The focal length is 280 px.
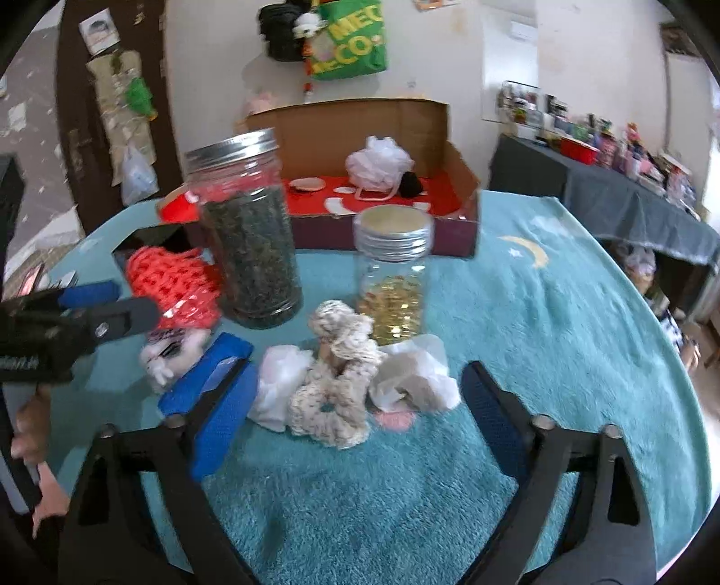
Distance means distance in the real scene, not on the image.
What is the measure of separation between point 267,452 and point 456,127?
4.516 ft

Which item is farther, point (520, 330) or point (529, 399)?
point (520, 330)

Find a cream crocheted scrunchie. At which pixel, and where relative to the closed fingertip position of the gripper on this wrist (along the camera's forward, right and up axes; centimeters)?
(332, 405), offset (-1.0, -1.3, -1.8)

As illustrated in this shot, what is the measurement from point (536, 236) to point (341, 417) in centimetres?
30.8

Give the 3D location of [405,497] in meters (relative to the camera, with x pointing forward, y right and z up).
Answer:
(0.097, 0.021, -0.094)

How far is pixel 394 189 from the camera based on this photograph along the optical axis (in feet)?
1.194

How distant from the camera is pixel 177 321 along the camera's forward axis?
0.153m

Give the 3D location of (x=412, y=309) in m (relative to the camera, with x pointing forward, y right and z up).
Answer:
(0.158, 0.032, -0.013)

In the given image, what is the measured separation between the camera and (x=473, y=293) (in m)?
0.207

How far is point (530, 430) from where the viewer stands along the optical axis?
2.42 inches

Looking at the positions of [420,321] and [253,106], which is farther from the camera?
[253,106]

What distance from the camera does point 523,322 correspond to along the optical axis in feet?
0.579

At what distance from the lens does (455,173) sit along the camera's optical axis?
1.023 ft

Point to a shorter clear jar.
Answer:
[392, 274]

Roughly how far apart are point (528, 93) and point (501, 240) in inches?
48.71

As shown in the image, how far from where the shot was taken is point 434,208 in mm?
338

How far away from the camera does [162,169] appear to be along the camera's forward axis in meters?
1.262

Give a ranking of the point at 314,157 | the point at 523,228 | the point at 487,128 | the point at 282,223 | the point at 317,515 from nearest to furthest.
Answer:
1. the point at 317,515
2. the point at 282,223
3. the point at 523,228
4. the point at 314,157
5. the point at 487,128

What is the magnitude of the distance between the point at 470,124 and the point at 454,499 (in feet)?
4.539
